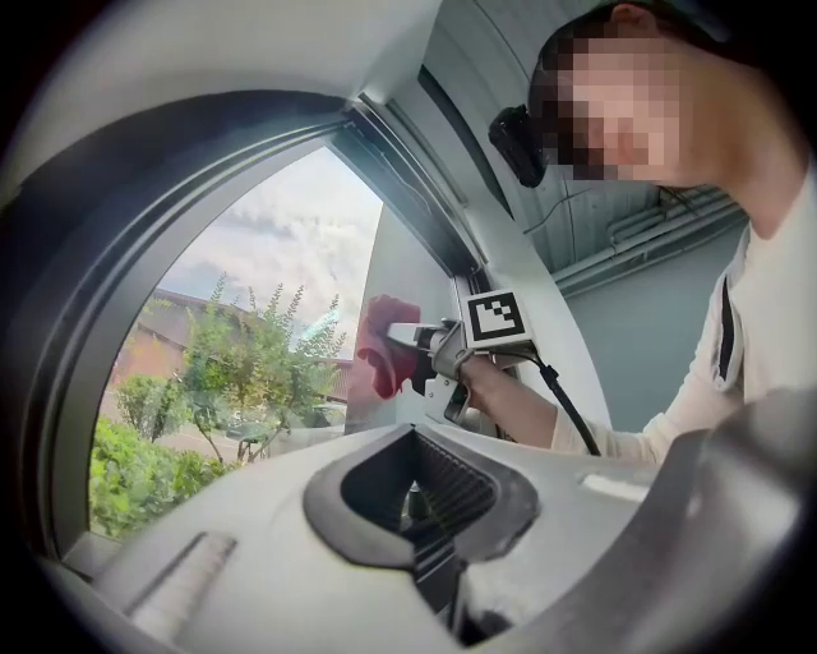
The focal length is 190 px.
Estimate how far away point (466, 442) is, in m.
0.083
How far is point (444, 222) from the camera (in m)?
0.585
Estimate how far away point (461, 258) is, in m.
0.710
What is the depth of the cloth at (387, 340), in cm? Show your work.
True size ≈ 15.8 cm
Opposite edges: (384, 398), (390, 297)
Size in pixels = √((390 − 384)² + (398 − 297)²) = 101 px
Distance = focal length × true size ÷ size in pixels = 190 × 15.8 ÷ 101 = 29.7 cm
